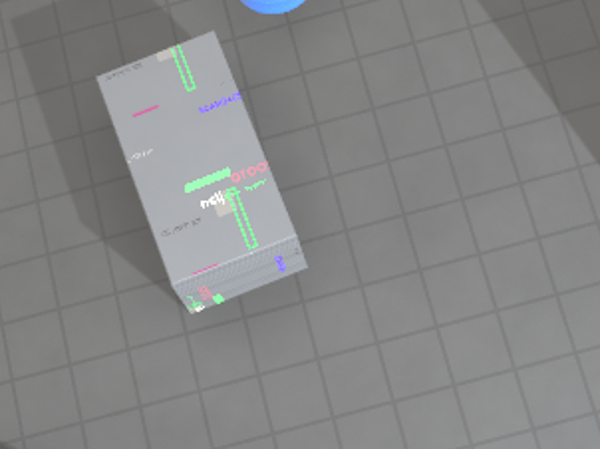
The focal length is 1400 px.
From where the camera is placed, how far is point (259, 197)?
30.36 inches

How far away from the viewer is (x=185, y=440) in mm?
794

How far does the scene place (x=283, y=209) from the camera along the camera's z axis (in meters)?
0.767

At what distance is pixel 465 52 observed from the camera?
85.3 cm

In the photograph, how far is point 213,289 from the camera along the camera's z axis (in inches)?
31.17

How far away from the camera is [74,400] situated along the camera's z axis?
809mm

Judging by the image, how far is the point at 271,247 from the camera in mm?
764
